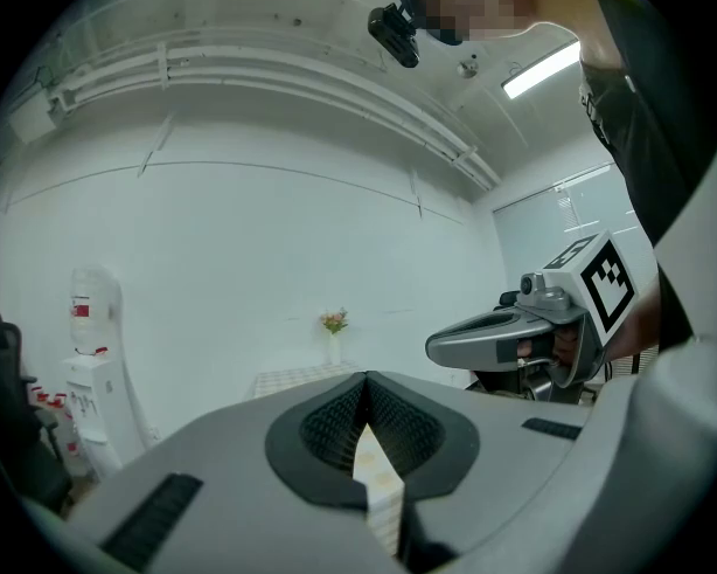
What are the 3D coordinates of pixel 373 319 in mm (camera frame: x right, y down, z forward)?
(107, 240, 1272)

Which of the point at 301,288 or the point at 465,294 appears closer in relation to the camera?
the point at 301,288

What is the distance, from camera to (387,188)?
1.55 metres

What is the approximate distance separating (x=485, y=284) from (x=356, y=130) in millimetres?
2507

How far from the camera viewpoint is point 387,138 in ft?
5.69

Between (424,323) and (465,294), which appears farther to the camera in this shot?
(465,294)

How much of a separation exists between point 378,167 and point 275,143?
3.220 ft

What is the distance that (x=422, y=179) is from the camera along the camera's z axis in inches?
73.11

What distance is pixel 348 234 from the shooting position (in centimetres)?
128.9

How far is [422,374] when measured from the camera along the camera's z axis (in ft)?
4.62

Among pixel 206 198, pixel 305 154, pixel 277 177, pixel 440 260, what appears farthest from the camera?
pixel 440 260

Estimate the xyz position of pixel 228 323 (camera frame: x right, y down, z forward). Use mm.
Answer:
(-743, 204, 862)

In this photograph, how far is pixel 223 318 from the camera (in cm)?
85.4

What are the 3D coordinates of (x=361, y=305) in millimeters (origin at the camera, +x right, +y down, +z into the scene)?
(21, 134, 1249)

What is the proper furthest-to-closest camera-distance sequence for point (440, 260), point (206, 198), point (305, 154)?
1. point (440, 260)
2. point (305, 154)
3. point (206, 198)

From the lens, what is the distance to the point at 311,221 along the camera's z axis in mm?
1173

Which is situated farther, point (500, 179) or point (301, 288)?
point (500, 179)

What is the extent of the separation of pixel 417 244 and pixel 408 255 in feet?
0.61

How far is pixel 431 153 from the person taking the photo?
2.13m

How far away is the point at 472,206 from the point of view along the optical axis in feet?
7.70

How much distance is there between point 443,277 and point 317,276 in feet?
4.20

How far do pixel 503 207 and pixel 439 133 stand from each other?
1409 millimetres

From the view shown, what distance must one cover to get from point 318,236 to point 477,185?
104.94 inches
